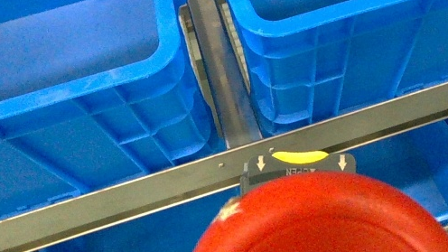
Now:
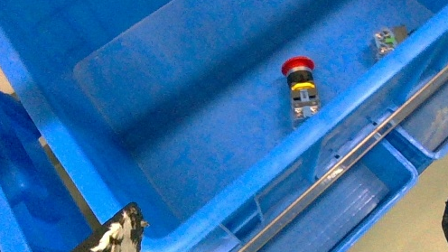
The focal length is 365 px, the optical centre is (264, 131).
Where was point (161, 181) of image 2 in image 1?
hidden
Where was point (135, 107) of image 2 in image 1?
[257, 5]
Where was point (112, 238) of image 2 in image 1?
on the gripper
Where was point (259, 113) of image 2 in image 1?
hidden
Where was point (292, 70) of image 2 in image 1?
hidden
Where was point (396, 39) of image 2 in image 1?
out of view
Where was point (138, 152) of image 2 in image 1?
hidden
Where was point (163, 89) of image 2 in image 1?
out of view
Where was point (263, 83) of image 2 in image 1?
hidden
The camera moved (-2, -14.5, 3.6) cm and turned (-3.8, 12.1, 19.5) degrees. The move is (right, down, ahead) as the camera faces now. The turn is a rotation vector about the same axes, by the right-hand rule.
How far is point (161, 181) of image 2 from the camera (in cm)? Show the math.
Match in image 1: hidden, so can't triangulate
Depth by eye ≈ 39.4 cm
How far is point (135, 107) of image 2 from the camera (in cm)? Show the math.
Match in image 1: (257, 5)
Lens distortion: small
With the camera's turn undone = (257, 5) rotated by (3.8, -12.1, -19.5) degrees = (129, -4)
Disparity in y = -4 - 107 = -111 px
Pixels from centre = -4 - 131 = -135 px
Depth = (focal length × move down - pixels from centre × move ahead) / disparity = (365 × (-14.5) - (-135) × 3.6) / (-111) = (-5292.5 - (-486)) / (-111) = -4806.5 / (-111) = 43.3 cm
